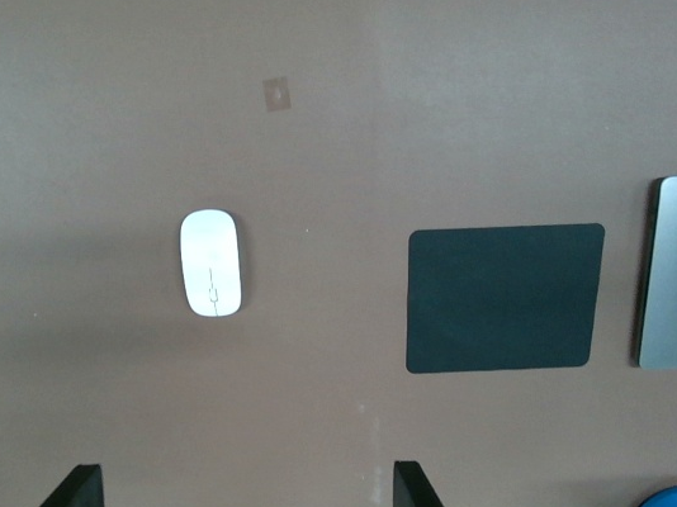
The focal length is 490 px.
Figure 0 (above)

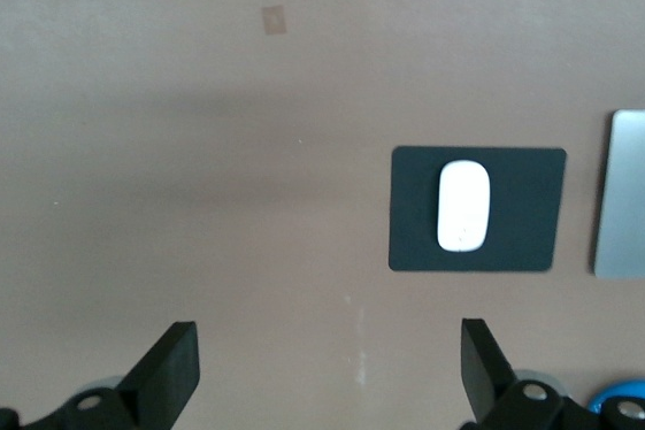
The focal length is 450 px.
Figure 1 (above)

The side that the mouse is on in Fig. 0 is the left.
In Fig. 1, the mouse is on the right.
